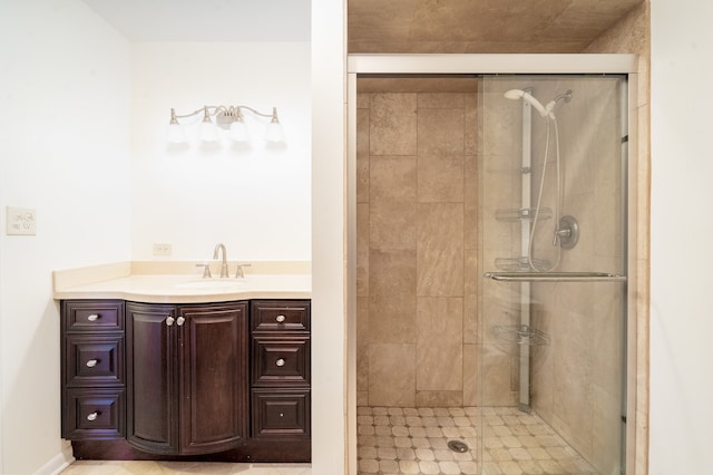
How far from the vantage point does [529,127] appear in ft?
4.68

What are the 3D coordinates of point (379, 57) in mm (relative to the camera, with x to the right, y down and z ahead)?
(91, -720, 1316)

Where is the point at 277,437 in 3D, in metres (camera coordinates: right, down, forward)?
(-0.41, 1.04, 1.70)

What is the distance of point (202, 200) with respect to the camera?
7.37ft

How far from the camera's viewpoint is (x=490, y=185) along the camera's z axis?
1.45 meters

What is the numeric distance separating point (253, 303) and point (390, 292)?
0.94m

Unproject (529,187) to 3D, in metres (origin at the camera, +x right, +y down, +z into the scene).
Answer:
(0.76, -0.22, 1.45)

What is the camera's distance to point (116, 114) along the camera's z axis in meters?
2.12

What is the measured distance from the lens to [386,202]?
2.25m

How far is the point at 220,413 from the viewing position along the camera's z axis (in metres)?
1.65

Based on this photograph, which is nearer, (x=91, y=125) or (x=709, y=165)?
(x=709, y=165)

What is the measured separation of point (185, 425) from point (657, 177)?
7.75 ft

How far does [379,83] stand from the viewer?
1970 millimetres

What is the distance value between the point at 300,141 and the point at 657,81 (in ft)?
6.02

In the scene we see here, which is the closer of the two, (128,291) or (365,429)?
(128,291)

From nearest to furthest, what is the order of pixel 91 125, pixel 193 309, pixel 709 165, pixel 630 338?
pixel 709 165 → pixel 630 338 → pixel 193 309 → pixel 91 125

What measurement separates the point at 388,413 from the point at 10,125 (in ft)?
8.37

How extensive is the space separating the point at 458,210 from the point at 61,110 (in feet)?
7.80

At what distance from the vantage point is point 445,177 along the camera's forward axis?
2242mm

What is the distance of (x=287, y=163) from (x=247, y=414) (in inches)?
60.1

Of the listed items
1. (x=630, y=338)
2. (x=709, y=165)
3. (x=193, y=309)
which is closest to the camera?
(x=709, y=165)

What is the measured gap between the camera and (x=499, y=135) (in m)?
1.43

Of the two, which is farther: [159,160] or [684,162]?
[159,160]
